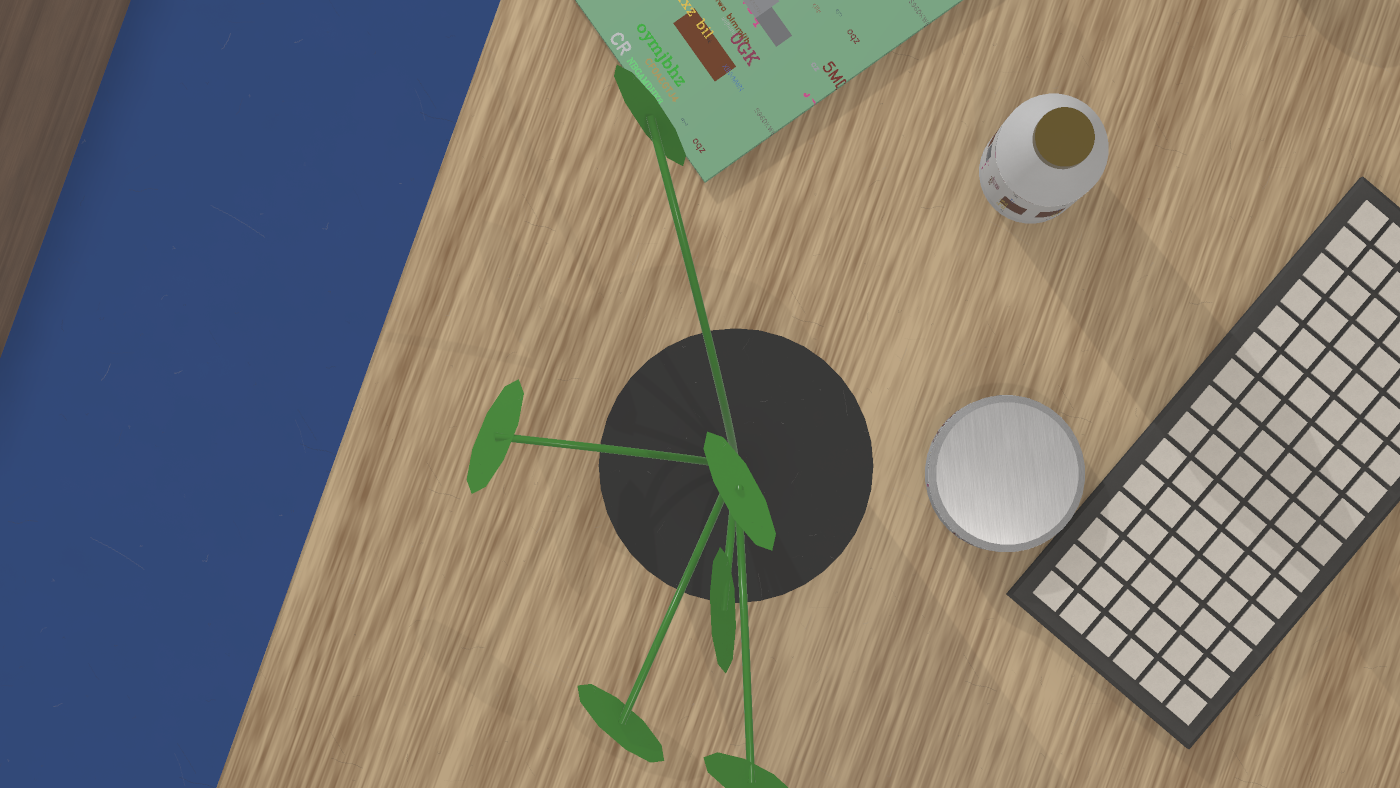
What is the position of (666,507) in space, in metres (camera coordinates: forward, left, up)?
(1.793, 0.017, -0.058)

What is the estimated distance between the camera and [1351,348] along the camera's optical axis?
6.255 ft

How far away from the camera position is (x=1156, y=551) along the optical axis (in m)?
1.906

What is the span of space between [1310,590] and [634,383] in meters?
0.399

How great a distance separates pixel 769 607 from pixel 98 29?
0.878 metres

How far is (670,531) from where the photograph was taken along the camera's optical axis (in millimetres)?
1793

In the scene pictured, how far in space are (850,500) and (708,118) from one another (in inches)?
9.89

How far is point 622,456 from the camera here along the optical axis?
179.4cm

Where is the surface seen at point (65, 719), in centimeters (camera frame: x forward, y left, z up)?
(260.4, 47.3, -24.3)

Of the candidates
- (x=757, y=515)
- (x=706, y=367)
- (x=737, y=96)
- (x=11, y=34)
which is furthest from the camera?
(x=11, y=34)

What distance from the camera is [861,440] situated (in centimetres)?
179.4

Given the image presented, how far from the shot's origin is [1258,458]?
1904 millimetres

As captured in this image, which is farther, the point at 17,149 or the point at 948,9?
the point at 17,149

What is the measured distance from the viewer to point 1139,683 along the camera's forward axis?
1900 mm

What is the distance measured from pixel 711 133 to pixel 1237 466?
0.340m

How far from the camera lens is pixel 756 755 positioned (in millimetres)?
1916

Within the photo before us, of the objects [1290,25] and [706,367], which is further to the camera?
[1290,25]
